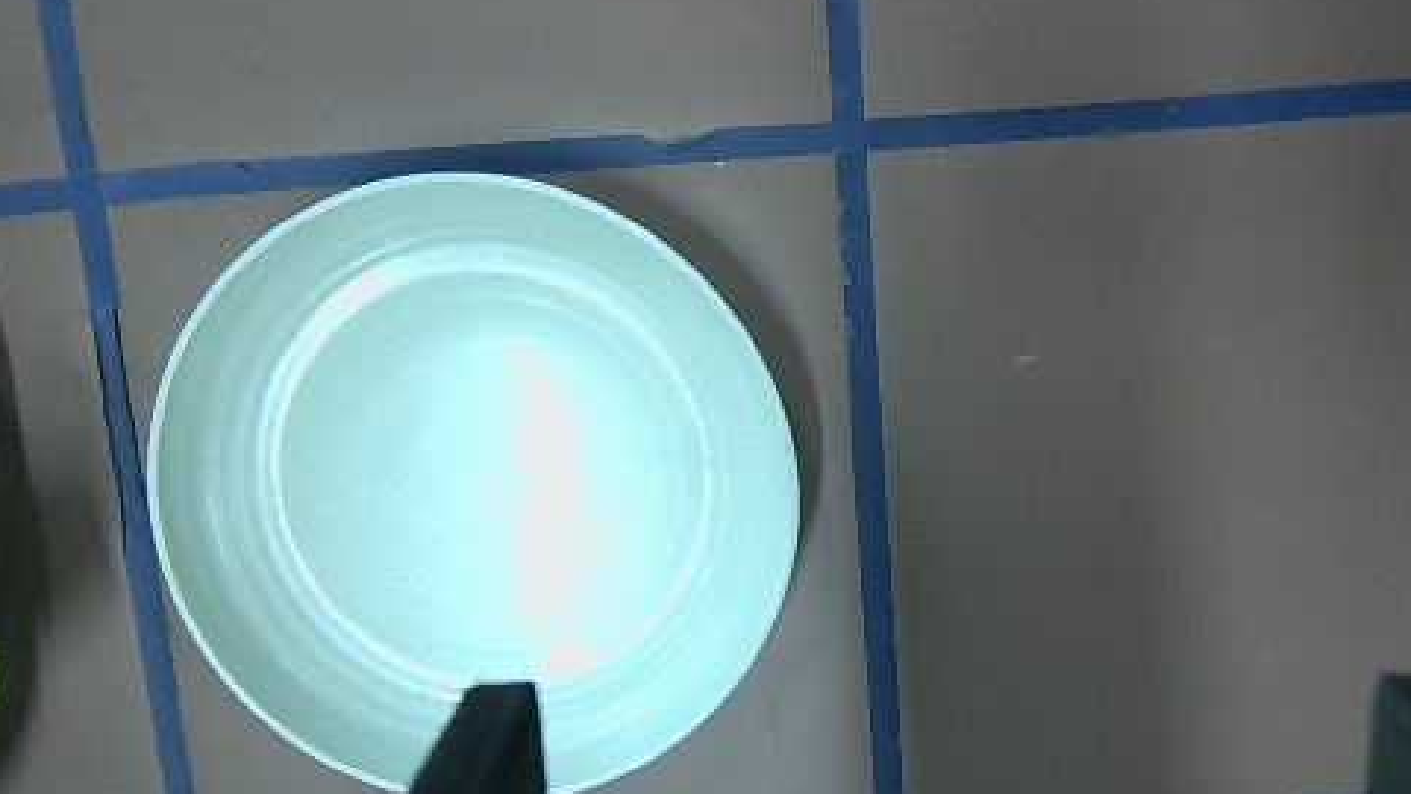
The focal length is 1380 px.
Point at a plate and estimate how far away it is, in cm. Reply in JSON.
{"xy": [474, 445], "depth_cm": 43.7}
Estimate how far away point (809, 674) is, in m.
0.457
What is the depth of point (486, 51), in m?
0.421
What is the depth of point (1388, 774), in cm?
14.1
